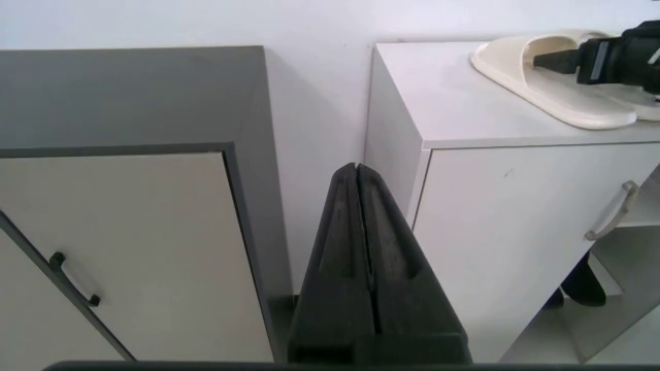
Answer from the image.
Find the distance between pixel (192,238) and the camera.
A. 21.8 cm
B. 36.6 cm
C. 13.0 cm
B.

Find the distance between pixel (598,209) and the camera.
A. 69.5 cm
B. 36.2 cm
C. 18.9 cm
B.

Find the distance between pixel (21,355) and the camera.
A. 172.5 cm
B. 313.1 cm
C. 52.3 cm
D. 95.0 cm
C.

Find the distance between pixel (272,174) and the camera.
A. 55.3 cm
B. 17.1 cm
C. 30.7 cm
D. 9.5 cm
A.

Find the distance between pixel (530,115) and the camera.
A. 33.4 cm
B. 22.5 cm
A.

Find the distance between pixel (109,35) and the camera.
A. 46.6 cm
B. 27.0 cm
A.

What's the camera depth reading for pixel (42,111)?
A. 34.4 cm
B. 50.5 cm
A.

